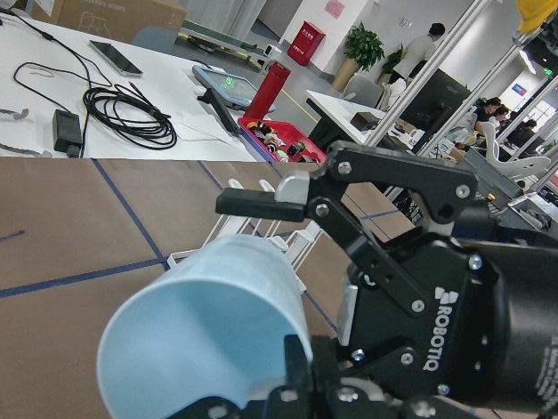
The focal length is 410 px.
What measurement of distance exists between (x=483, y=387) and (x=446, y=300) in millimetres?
36

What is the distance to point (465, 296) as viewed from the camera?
0.580 feet

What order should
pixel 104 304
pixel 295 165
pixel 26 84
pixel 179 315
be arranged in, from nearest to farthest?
pixel 179 315 → pixel 104 304 → pixel 26 84 → pixel 295 165

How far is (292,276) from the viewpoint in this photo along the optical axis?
20.5 centimetres

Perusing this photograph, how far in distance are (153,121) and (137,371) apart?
3.055 ft

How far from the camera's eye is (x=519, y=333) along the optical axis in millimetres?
156

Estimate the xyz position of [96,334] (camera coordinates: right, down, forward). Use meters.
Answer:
(-0.214, 0.146, 0.484)

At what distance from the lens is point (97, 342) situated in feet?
1.562

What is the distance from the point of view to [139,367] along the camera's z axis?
0.181 meters

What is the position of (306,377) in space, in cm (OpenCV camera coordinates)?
(0.8, 5.1, 12.5)

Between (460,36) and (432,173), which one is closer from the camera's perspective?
(432,173)

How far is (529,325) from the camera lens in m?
0.157

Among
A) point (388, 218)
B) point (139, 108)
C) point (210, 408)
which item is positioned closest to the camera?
point (210, 408)

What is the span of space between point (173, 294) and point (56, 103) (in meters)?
0.873

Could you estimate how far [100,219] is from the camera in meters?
0.622

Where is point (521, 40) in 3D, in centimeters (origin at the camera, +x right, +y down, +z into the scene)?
(96.3, -67.1, 162.9)

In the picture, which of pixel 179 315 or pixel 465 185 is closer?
pixel 465 185

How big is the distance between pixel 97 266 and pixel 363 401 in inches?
20.44

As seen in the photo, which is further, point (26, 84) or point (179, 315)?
point (26, 84)

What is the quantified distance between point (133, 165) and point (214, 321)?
0.612 metres

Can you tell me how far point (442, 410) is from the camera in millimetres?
104

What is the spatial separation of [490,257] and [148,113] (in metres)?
1.055

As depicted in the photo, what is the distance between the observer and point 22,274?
1.605 ft
